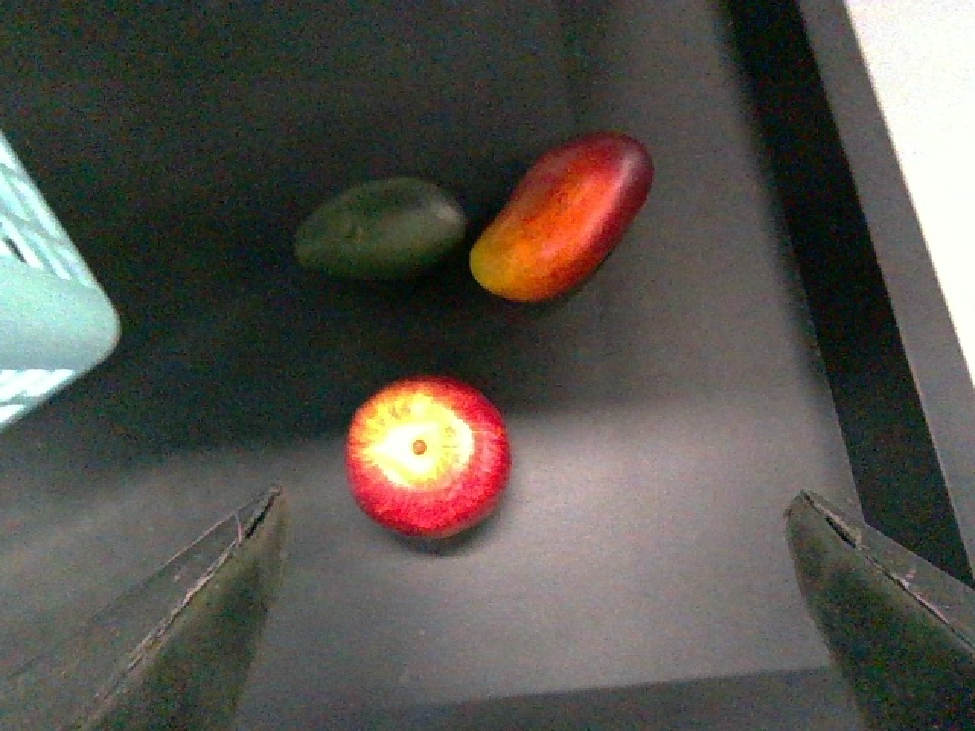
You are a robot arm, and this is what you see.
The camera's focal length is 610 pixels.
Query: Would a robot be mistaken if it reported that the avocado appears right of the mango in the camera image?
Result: Yes
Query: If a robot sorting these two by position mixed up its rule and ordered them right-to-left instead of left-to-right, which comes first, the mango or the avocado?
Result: The mango
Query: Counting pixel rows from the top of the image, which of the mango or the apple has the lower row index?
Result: The mango
